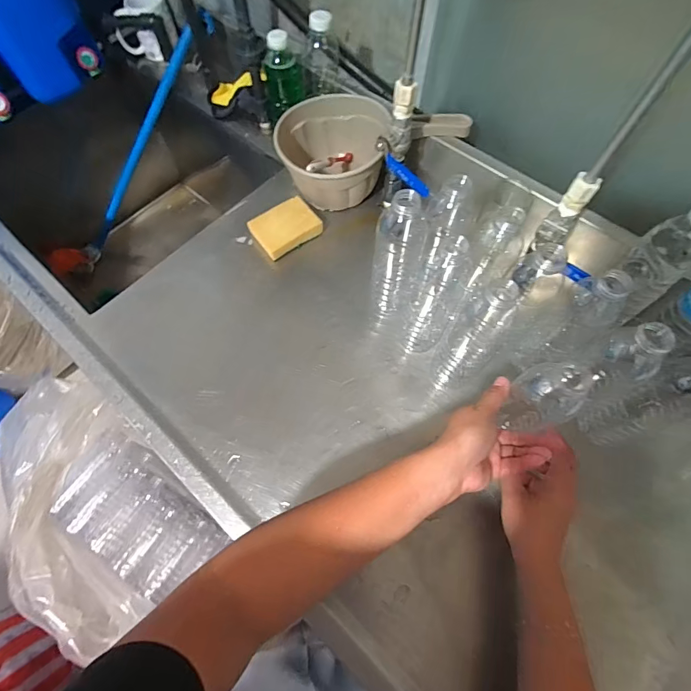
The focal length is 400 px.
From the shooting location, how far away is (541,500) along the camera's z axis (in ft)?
1.355

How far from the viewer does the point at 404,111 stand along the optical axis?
0.533 metres

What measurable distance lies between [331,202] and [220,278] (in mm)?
221

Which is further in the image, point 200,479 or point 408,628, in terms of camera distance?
point 200,479

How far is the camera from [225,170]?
117.5 centimetres

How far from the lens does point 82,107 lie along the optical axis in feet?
3.316

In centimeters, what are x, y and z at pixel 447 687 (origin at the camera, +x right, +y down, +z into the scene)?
(10.7, 36.1, 41.9)

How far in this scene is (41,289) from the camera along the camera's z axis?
0.619 m

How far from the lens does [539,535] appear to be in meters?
0.403

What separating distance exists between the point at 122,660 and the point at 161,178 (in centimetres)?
119.8

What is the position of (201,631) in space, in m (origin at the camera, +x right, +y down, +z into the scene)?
(-0.097, 0.193, 0.264)

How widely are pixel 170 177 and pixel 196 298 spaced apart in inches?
29.07

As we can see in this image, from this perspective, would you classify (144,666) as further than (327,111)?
No

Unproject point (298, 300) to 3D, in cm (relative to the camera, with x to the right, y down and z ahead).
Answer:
(-7.5, -7.0, 62.1)

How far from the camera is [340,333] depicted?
596 mm

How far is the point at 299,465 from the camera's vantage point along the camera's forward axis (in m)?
0.514

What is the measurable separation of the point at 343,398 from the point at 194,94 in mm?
873

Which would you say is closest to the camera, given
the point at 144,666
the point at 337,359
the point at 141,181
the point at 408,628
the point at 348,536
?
the point at 144,666

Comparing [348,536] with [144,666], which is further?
[348,536]

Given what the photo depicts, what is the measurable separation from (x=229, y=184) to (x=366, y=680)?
1166 mm

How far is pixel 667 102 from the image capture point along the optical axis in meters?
0.623

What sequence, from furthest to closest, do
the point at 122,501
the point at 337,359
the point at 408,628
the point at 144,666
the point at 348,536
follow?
the point at 122,501 > the point at 337,359 > the point at 408,628 > the point at 348,536 > the point at 144,666

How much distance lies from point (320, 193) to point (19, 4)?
2.086 feet
